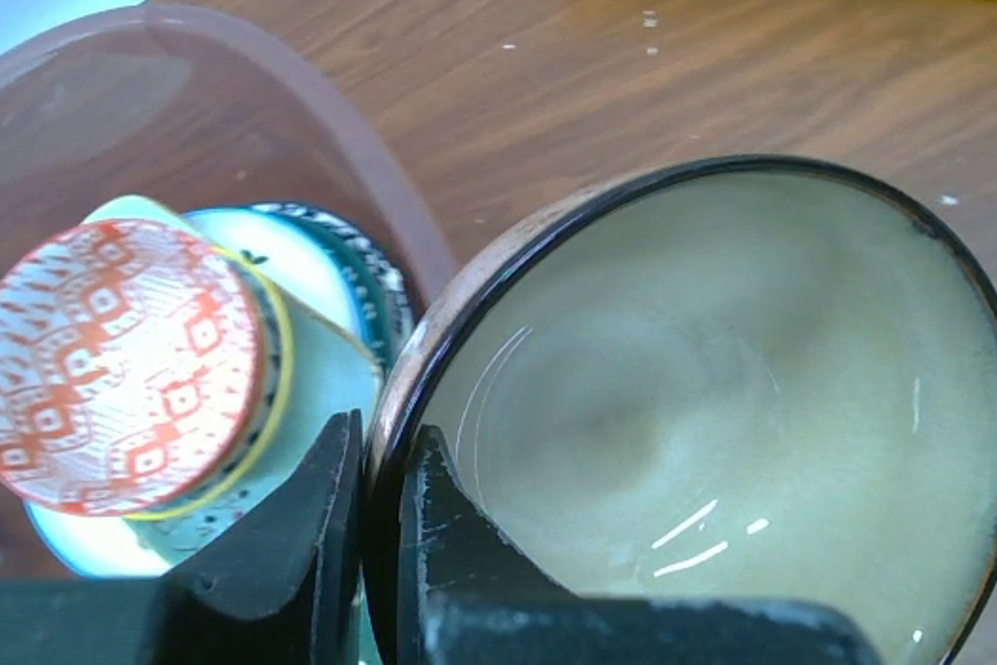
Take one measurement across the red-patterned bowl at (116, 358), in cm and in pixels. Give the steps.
Physical span ≈ 11.9 cm
Opposite edges: (1, 480), (222, 258)
Apparent span = sqrt((222 - 1)^2 + (480 - 258)^2) = 313 px
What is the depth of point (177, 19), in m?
0.316
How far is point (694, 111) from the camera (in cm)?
39.1
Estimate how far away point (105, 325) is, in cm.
33.2
